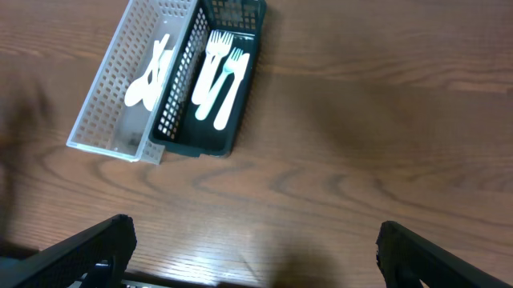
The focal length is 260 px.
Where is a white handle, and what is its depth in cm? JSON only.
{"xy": [203, 109], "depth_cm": 48.5}
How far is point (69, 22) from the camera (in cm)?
58.1
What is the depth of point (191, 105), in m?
0.49
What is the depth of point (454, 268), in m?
0.06
